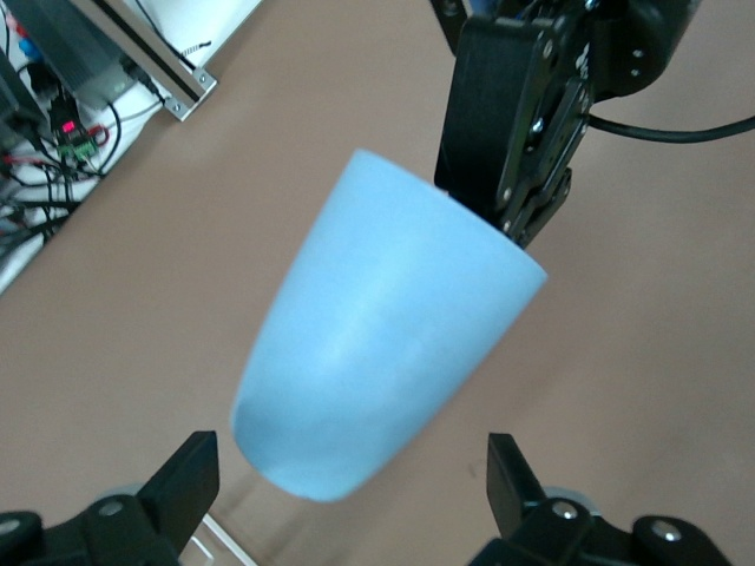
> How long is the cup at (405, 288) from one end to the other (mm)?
135 mm.
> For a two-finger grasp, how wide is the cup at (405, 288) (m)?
0.087 m.
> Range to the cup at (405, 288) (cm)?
17.6 cm.
